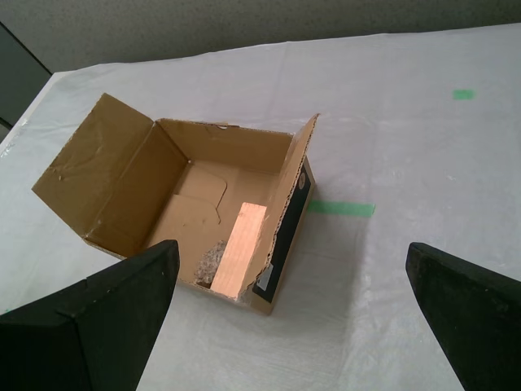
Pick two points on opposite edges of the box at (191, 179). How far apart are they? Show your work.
True size ≈ 30.8 cm
Edges: (71, 137), (302, 218)
Size in pixels = √((302 − 71)² + (218 − 137)²) = 245 px
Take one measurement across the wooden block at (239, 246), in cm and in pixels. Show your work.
True size ≈ 11.8 cm
Edges: (223, 294), (254, 205)
Size in pixels = √((254 − 223)² + (294 − 205)²) = 94 px
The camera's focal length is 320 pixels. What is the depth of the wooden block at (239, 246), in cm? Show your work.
Depth = focal length × true size / size in pixels = 320 × 11.8 / 94 = 40.2 cm
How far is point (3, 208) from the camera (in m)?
0.641
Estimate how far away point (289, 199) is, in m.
0.264
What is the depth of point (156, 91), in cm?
68.9
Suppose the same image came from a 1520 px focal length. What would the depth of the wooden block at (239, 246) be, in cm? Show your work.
Depth = focal length × true size / size in pixels = 1520 × 11.8 / 94 = 190.8 cm
